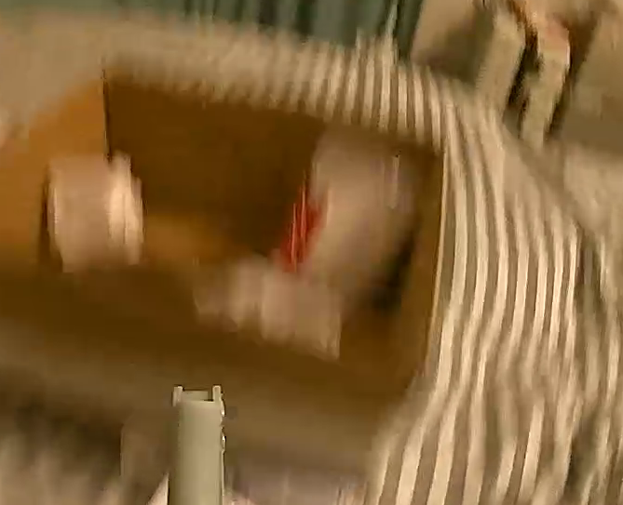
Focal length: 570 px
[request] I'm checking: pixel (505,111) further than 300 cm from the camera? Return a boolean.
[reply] False
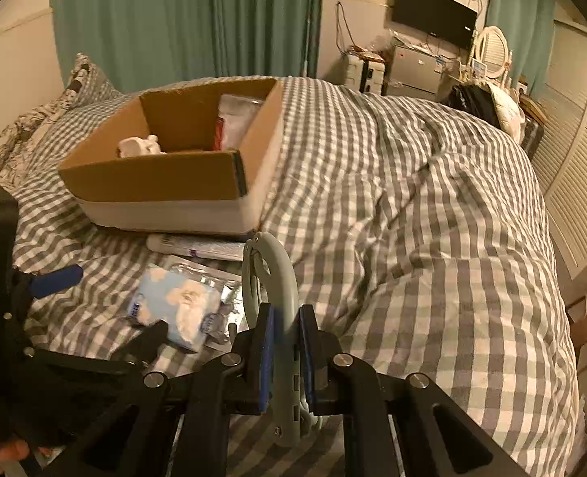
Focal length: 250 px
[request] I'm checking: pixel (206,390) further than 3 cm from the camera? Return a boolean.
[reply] True
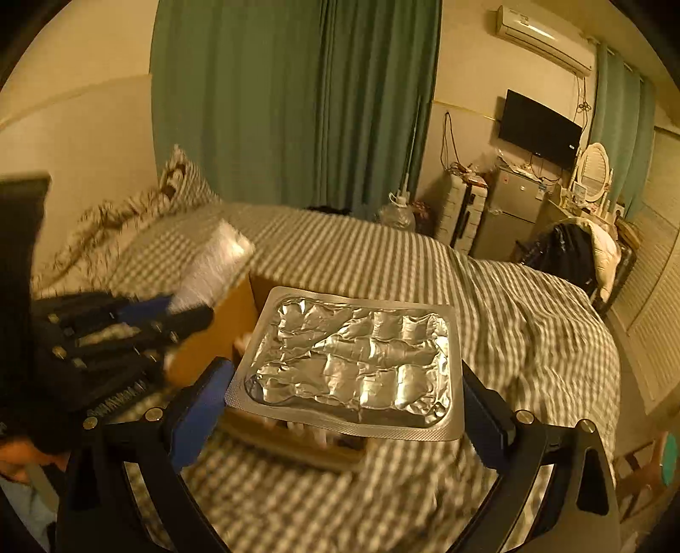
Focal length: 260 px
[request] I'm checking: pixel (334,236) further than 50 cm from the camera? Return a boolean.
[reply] True
